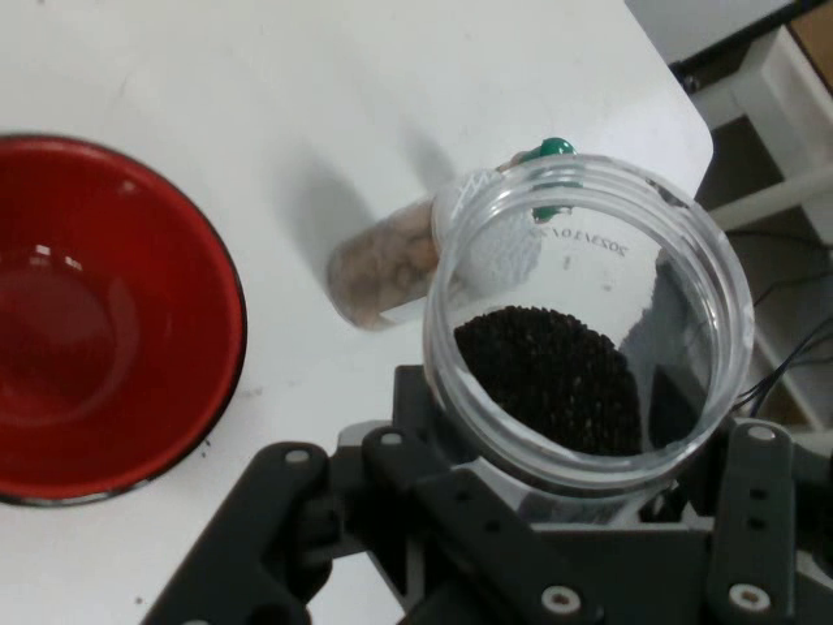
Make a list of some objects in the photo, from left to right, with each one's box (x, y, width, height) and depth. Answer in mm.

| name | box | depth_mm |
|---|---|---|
| red bowl | [0, 135, 246, 368] | 389 |
| bottle of brown nuts | [327, 138, 247, 191] | 444 |

